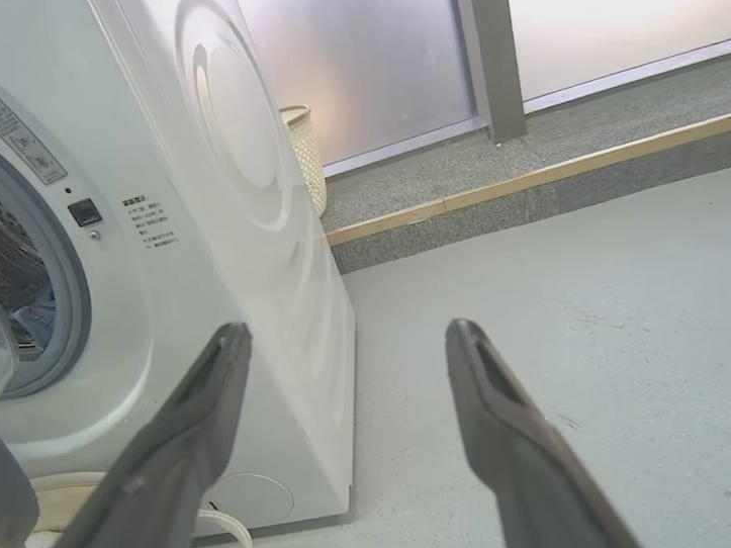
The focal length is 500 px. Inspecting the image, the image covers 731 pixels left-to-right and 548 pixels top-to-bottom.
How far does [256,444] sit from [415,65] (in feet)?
3.494

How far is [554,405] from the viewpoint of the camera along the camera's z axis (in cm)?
74.3

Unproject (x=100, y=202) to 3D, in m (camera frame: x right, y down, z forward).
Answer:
(-0.237, -0.064, 0.433)

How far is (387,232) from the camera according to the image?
1.189 meters

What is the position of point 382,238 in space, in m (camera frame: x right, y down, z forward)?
(0.037, -0.087, 1.196)

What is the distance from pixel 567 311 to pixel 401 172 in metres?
0.617

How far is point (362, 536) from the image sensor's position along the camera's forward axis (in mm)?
650

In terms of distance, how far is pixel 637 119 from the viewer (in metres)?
1.186

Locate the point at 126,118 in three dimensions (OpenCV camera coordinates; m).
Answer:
(-0.189, -0.123, 0.382)

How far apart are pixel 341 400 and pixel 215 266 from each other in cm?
38.1

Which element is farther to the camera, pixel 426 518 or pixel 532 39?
pixel 532 39

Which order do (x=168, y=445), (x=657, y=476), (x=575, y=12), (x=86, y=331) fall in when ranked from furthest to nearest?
(x=575, y=12)
(x=657, y=476)
(x=86, y=331)
(x=168, y=445)

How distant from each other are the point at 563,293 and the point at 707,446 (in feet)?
1.217

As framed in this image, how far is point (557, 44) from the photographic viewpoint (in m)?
1.289

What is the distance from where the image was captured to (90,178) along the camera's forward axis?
0.403 m

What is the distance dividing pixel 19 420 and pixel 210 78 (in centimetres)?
46.0

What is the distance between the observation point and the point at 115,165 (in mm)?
399

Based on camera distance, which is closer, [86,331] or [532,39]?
[86,331]

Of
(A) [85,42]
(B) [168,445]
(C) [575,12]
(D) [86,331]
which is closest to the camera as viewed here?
(B) [168,445]

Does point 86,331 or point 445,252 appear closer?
point 86,331

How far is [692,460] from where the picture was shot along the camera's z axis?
61.6 cm

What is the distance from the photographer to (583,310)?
89.4cm

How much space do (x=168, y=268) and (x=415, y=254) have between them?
2.710 ft
